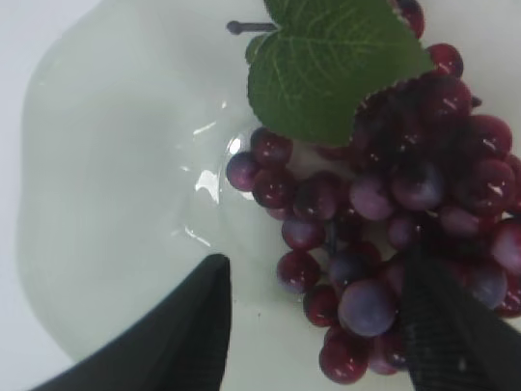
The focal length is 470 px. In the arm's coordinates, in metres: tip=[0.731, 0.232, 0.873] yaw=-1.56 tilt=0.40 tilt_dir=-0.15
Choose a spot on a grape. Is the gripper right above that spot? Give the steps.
Grape: pixel (368, 310)
Spot straight below the gripper: (302, 243)
Offset right in the picture ≈ 0.020 m
Offset up in the picture ≈ -0.016 m
Picture right, in the arm's axes = (cos(yaw), sin(yaw)) = (cos(-1.56), sin(-1.56)) = (0.011, -1.000)
Picture up, in the arm's axes = (-sin(yaw), cos(yaw)) = (1.000, 0.011)
Move = offset right × picture right + offset up × picture up = 0.020 × (0.011, -1.000) + (-0.016) × (1.000, 0.011) = (-0.016, -0.020) m
Goal = tip + move = (0.731, 0.232) + (-0.016, -0.020) = (0.715, 0.212) m
Distance to move = √((-0.016)² + (-0.020)²) = 0.026 m
Lined up (within 0.02 m)? 0.026 ≥ 0.02, so no
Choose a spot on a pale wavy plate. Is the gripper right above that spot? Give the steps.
Pale wavy plate: pixel (136, 114)
Spot straight below the gripper: (302, 243)
Offset right in the picture ≈ -0.069 m
Offset up in the picture ≈ 0.054 m
Picture right, in the arm's axes = (cos(yaw), sin(yaw)) = (cos(-1.56), sin(-1.56)) = (0.011, -1.000)
Picture up, in the arm's axes = (-sin(yaw), cos(yaw)) = (1.000, 0.011)
Move = offset right × picture right + offset up × picture up = -0.069 × (0.011, -1.000) + 0.054 × (1.000, 0.011) = (0.053, 0.070) m
Goal = tip + move = (0.731, 0.232) + (0.053, 0.070) = (0.784, 0.302) m
Distance to move = √(0.053² + 0.070²) = 0.088 m
Lined up (within 0.02 m)? 0.088 ≥ 0.02, so no
